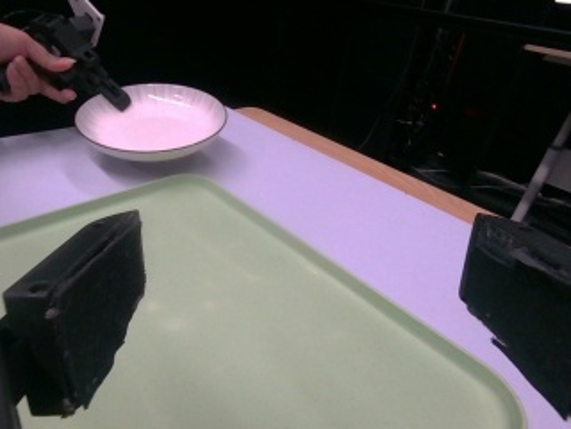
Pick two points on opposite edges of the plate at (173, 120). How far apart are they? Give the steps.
True size ≈ 18.0 cm
Edges: (75, 122), (225, 122)
Size in the image = 225 - 75 = 150 px
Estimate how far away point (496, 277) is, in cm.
7.9
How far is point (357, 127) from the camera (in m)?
1.714
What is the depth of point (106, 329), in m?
0.076
